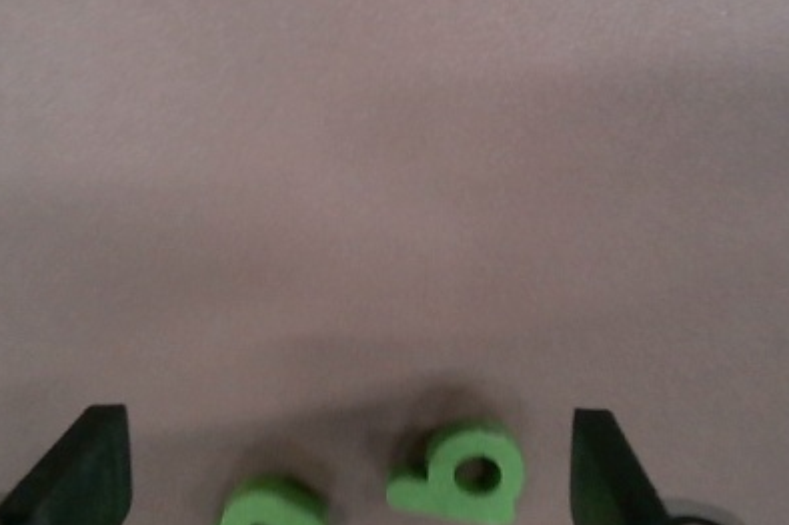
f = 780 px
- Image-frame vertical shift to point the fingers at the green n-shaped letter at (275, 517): down
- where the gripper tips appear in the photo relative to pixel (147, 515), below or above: above
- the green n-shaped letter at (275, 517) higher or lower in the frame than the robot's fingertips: lower
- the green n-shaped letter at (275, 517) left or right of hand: left
